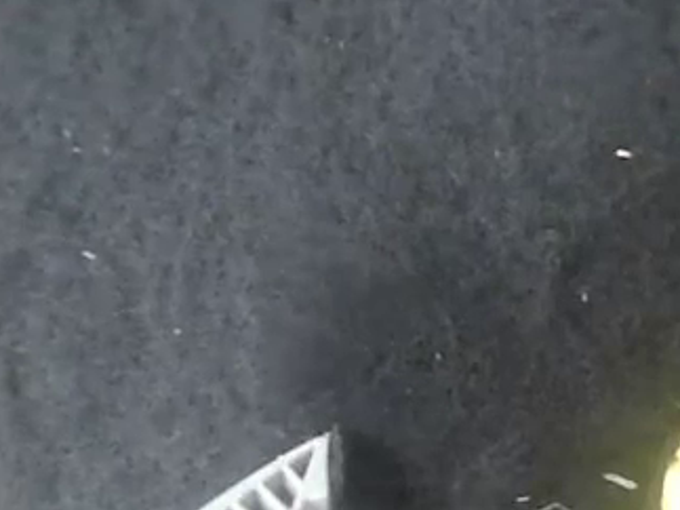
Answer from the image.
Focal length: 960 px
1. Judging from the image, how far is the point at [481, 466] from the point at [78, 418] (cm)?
approx. 5.2 cm
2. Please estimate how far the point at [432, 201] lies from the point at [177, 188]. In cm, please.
approx. 3.1 cm
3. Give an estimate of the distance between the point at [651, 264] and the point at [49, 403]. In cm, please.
approx. 7.8 cm
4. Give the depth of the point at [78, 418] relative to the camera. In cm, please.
approx. 12.5 cm
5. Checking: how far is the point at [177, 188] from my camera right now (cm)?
approx. 12.1 cm
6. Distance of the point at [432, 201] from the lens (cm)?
approx. 11.7 cm
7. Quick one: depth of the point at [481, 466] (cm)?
approx. 11.9 cm
